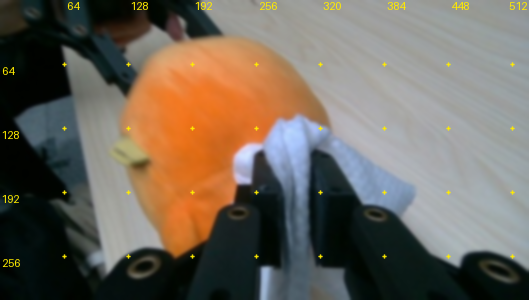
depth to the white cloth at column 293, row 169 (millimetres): 87
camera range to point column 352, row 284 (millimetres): 68
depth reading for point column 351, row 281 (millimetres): 69
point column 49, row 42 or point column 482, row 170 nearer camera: point column 49, row 42
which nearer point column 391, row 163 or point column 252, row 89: point column 252, row 89
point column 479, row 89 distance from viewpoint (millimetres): 223
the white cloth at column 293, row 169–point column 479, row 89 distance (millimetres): 223
